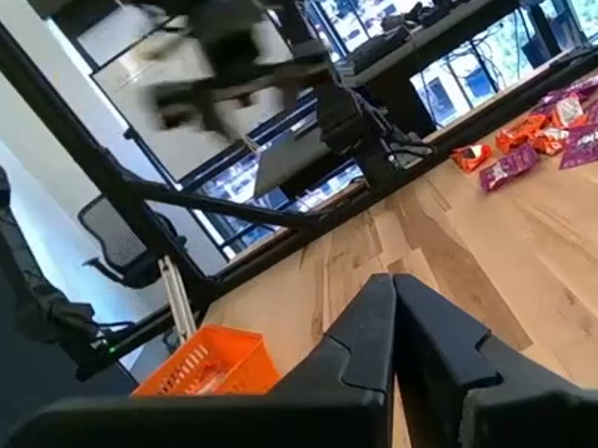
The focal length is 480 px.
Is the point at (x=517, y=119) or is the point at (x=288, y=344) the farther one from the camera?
the point at (x=517, y=119)
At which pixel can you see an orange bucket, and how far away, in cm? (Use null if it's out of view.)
(x=204, y=362), 56 cm
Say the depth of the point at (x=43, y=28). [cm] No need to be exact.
about 330 cm
